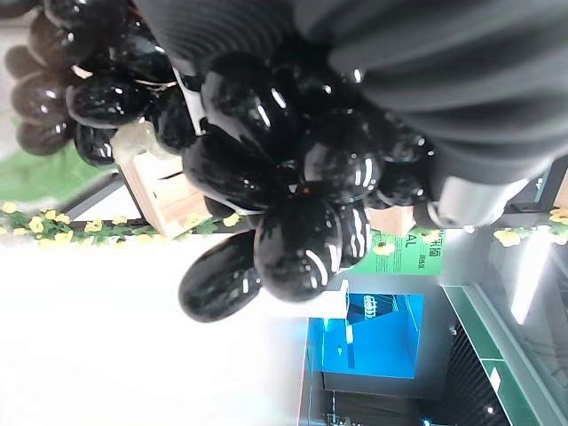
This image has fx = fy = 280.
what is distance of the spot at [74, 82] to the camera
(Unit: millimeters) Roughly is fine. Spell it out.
One hundred seventeen millimetres
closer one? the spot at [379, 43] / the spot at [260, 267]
The spot at [379, 43]
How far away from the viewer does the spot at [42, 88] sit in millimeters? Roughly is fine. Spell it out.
One hundred sixteen millimetres
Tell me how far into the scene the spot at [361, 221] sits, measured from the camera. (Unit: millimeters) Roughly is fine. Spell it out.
Eighty-eight millimetres
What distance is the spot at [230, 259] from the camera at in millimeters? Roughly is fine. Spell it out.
Eighty-six millimetres
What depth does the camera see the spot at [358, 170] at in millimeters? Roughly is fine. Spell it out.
Seventy-three millimetres
